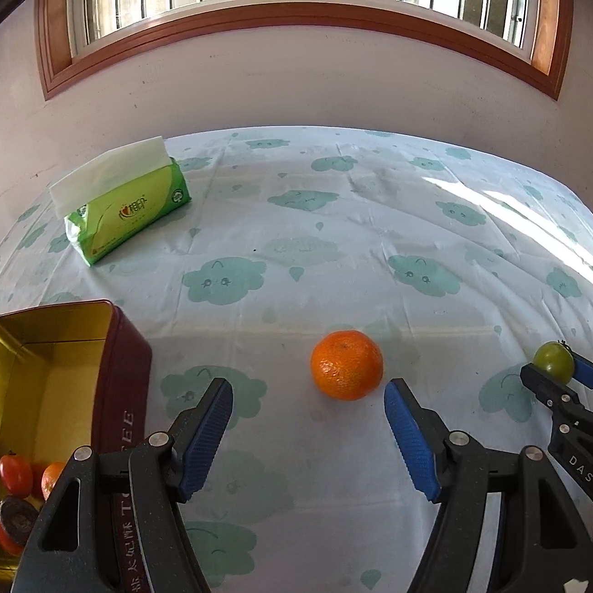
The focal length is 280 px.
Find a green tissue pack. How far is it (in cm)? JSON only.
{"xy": [131, 186], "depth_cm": 21.3}
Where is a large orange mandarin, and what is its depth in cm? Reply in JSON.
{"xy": [346, 361], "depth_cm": 14.2}
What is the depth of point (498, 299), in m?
0.208
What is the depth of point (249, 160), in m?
0.338
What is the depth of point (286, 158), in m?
0.343
